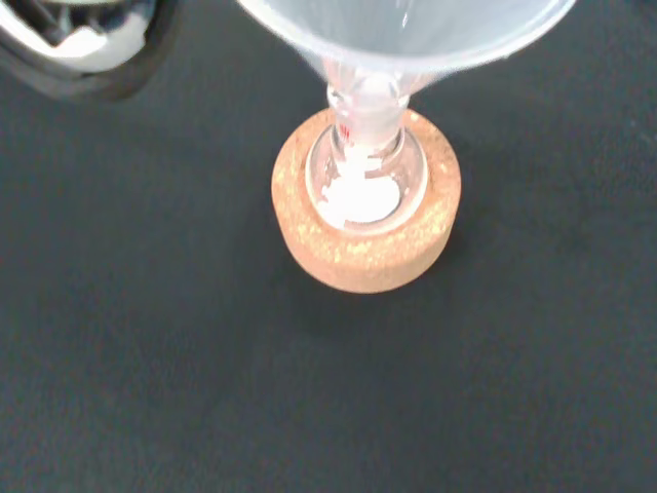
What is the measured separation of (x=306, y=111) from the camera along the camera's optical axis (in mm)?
311

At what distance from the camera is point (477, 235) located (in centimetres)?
28.2

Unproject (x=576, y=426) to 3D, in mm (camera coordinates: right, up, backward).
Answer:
(97, -71, -250)

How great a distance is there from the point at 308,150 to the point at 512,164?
97 millimetres

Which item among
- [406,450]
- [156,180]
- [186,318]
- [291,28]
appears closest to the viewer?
[291,28]

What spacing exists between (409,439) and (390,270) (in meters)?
0.068

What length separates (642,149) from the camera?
294 millimetres

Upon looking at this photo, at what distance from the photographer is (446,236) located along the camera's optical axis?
0.889 feet

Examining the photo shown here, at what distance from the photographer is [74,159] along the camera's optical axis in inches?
12.08

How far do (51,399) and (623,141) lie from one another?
0.916ft

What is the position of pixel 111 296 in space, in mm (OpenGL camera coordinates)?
(-98, -22, -280)

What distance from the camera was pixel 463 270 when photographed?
276 millimetres

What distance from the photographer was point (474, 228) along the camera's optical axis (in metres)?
0.283

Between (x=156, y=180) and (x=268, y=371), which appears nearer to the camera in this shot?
(x=268, y=371)

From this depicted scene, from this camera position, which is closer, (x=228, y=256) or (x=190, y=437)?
(x=190, y=437)

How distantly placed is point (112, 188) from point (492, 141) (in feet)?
0.597

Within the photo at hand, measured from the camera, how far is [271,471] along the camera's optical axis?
249 mm

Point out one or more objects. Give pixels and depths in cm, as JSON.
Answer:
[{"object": "round-bottom flask", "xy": [368, 180], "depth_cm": 24.5}]
